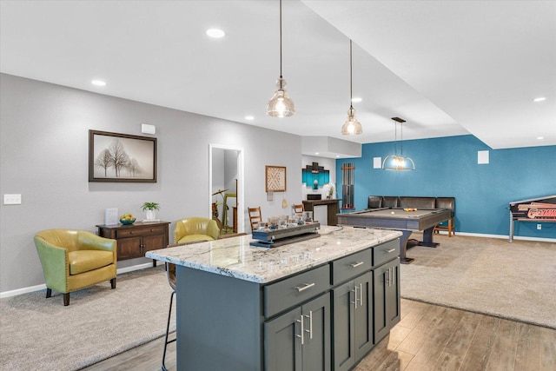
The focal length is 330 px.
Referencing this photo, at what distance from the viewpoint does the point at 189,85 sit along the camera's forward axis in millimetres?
4383

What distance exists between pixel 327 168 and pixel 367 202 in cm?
174

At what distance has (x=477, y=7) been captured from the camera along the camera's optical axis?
6.14 ft

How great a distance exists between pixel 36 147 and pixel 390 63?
4.22 meters

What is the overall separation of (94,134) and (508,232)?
363 inches

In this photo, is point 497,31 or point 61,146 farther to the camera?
point 61,146

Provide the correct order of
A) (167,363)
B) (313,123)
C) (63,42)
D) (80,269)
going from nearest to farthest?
(167,363)
(63,42)
(80,269)
(313,123)

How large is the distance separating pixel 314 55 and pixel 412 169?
6501 mm

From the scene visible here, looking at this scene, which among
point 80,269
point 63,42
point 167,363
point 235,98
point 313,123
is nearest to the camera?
point 167,363

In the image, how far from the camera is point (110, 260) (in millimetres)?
4102

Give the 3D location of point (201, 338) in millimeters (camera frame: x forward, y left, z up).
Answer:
(1891, 433, -870)

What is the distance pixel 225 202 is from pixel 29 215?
5068 mm

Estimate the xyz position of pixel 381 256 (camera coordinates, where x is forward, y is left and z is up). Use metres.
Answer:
(2.67, -0.83, -0.57)

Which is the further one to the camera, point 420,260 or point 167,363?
point 420,260

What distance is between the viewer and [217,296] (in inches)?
71.2

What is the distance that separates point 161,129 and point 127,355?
373 cm

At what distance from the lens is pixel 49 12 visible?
2580 mm

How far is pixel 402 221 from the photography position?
5.53 m

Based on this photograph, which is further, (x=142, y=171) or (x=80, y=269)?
(x=142, y=171)

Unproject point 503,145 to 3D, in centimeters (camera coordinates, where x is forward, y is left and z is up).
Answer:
(777, -527, 93)

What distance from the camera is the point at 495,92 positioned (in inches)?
138

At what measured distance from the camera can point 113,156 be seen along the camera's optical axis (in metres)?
4.85

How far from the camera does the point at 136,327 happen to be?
3057mm
